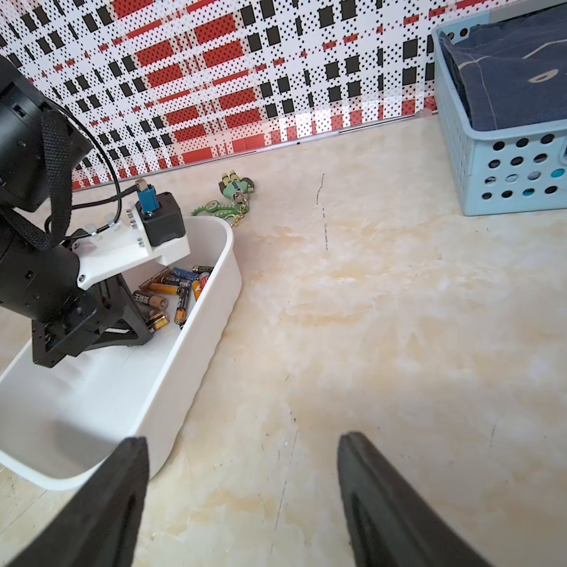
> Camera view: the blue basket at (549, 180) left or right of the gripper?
right
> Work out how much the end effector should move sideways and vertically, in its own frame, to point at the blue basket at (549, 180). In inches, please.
right by 9.9 inches; up by 1.6 inches
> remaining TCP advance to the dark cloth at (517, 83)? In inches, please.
approximately 10.0 inches
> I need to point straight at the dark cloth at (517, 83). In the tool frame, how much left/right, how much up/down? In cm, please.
right by 23.8 centimeters; up by 10.7 centimeters
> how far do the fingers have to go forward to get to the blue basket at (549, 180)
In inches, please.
approximately 8.1 inches
